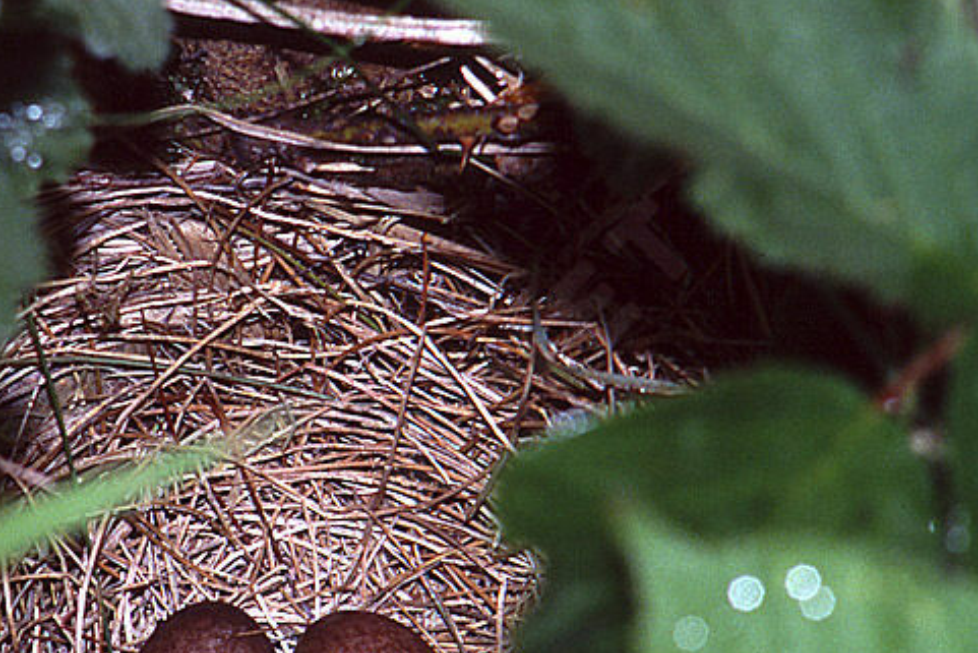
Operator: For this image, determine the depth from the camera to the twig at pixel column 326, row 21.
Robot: about 17.7cm
